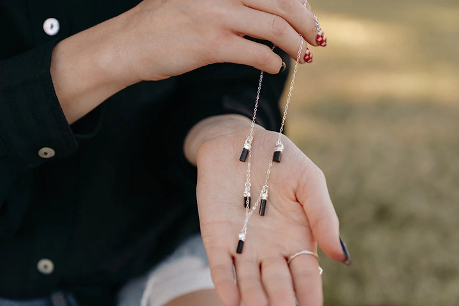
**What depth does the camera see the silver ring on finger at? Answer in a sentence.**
The distance between the lens and the silver ring on finger is 47.0 cm.

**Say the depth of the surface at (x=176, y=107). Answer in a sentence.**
Measured from the camera, the surface at (x=176, y=107) is 66.2 cm away.

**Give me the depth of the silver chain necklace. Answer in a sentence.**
From where the picture was taken, the silver chain necklace is about 51.4 cm away.

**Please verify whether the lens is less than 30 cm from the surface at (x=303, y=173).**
no

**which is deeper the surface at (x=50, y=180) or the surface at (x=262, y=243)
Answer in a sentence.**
Checking the surface at (x=50, y=180) against the surface at (x=262, y=243), the farther from the camera turns out to be the surface at (x=50, y=180).

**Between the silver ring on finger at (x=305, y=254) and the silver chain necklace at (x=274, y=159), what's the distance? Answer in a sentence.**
The straight-line distance between the silver ring on finger at (x=305, y=254) and the silver chain necklace at (x=274, y=159) is 8.2 cm.

